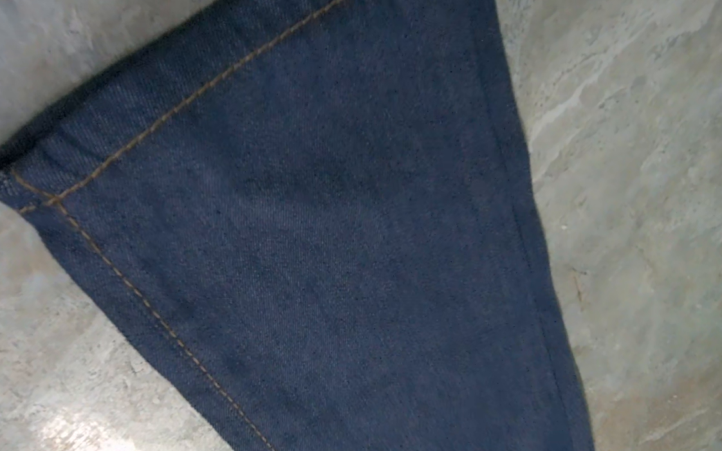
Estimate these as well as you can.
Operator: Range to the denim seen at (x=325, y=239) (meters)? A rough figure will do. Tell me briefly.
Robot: In camera coordinates, the denim seen at (x=325, y=239) has a depth of 0.16 m.
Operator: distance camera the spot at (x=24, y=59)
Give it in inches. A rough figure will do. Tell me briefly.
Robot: The spot at (x=24, y=59) sits 4 in from the camera.
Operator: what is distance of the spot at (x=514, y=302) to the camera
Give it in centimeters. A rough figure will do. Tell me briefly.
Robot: The distance between the lens and the spot at (x=514, y=302) is 22 cm.
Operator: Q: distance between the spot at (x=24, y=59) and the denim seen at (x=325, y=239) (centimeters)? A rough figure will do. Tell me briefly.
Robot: The estimated distance from the denim seen at (x=325, y=239) to the spot at (x=24, y=59) is 10 cm.
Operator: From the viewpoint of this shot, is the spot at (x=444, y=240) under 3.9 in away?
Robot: No.
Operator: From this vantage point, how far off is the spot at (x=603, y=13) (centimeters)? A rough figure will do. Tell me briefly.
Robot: The spot at (x=603, y=13) appears at a camera distance of 19 cm.
